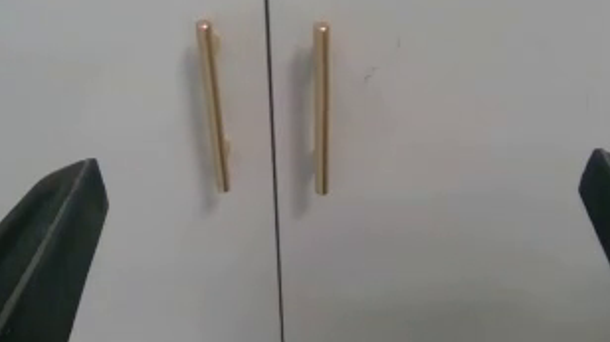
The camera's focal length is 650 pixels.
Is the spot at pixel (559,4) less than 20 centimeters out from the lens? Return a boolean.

False

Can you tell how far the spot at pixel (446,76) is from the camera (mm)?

453 millimeters

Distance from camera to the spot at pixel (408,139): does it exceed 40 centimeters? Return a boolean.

True

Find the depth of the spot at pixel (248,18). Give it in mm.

424 millimeters

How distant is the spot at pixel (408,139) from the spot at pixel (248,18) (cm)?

15.1 centimeters

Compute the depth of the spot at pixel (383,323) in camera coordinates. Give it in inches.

24.8 inches

